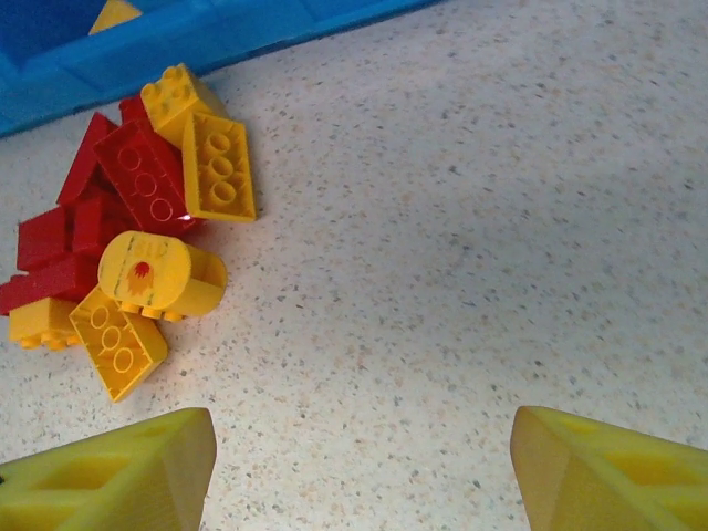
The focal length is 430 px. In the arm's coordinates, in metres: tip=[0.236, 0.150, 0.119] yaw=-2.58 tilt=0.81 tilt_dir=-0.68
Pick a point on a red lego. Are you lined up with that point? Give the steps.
Red lego: at (141, 165)
Where the gripper would land if lowered vertically: (441, 415)
Gap right in the picture ≈ -0.153 m
Gap up in the picture ≈ 0.135 m
Picture right, in the arm's axes = (cos(yaw), sin(yaw)) = (cos(-2.58), sin(-2.58)) = (-0.846, -0.533)
Picture up, in the arm's axes = (-sin(yaw), cos(yaw)) = (0.533, -0.846)
Move = gap right × picture right + gap up × picture up = -0.153 × (-0.846, -0.533) + 0.135 × (0.533, -0.846) = (0.201, -0.033) m
Goal = tip + move = (0.236, 0.150) + (0.201, -0.033) = (0.437, 0.117) m
Distance to move = √(0.201² + (-0.033)²) = 0.204 m
Lined up (within 0.02 m)? 0.204 ≥ 0.02, so no
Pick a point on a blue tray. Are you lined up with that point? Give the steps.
Blue tray: at (60, 71)
Where the gripper would land if lowered vertically: (441, 415)
Gap right in the picture ≈ -0.207 m
Gap up in the picture ≈ 0.200 m
Picture right, in the arm's axes = (cos(yaw), sin(yaw)) = (cos(-2.58), sin(-2.58)) = (-0.846, -0.533)
Picture up, in the arm's axes = (-sin(yaw), cos(yaw)) = (0.533, -0.846)
Move = gap right × picture right + gap up × picture up = -0.207 × (-0.846, -0.533) + 0.200 × (0.533, -0.846) = (0.282, -0.059) m
Goal = tip + move = (0.236, 0.150) + (0.282, -0.059) = (0.518, 0.091) m
Distance to move = √(0.282² + (-0.059)²) = 0.288 m
Lined up (within 0.02 m)? 0.288 ≥ 0.02, so no
